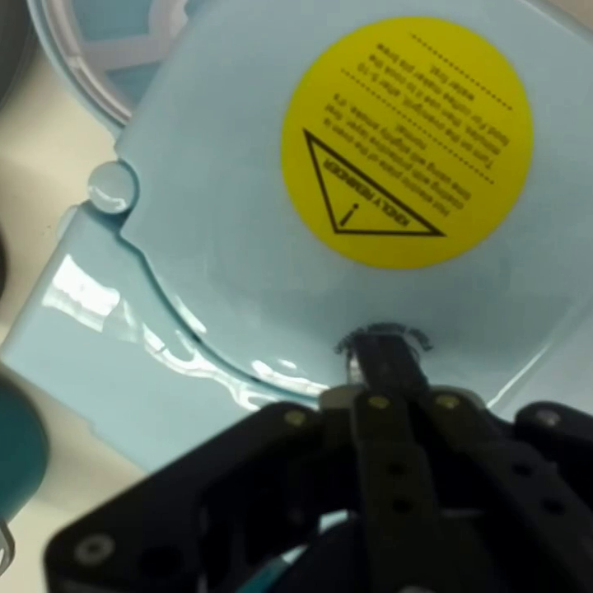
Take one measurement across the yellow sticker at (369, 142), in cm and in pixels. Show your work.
Actual size ≈ 6.5 cm
Opposite edges: (281, 142), (532, 142)
Apparent size = 532 − 281 = 251 px
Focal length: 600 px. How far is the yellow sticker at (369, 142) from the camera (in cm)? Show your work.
Distance = focal length × actual size ÷ apparent size = 600 × 6.5 ÷ 251 = 15.5 cm
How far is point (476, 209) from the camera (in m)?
0.161
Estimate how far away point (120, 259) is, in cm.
18.0
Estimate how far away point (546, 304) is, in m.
0.167
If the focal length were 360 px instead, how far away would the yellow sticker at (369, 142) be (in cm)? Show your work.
Distance = focal length × actual size ÷ apparent size = 360 × 6.5 ÷ 251 = 9.3 cm
